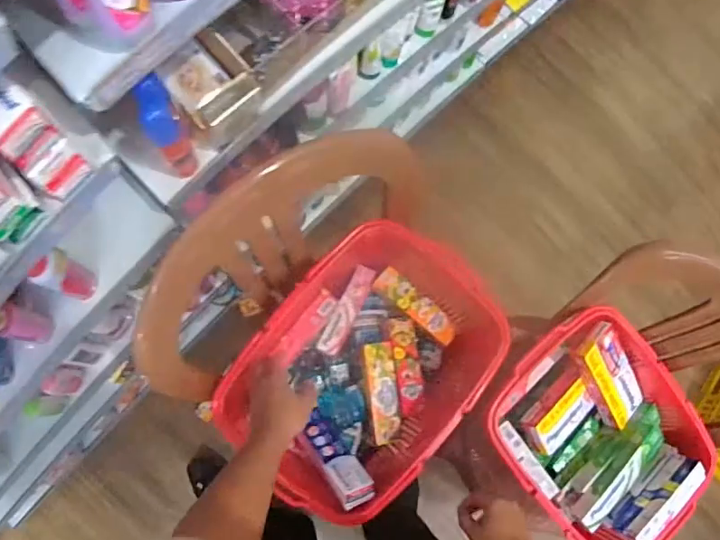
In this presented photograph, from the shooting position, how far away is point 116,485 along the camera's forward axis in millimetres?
1255

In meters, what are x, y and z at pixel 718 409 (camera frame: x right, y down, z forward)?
(1.004, 0.375, 1.290)

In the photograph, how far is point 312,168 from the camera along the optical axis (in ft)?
2.064

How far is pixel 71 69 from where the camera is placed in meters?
0.381

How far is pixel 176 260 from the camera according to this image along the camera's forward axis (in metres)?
0.570

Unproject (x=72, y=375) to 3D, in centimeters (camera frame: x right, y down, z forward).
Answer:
(-48.9, 17.4, 84.6)

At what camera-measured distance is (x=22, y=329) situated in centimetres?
62.1

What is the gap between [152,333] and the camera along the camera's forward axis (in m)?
0.585

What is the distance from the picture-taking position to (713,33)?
1613 millimetres

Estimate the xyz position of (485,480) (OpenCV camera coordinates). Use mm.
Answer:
(223, 369, 921)

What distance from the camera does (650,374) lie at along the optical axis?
2.655ft

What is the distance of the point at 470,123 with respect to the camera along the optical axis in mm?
1484
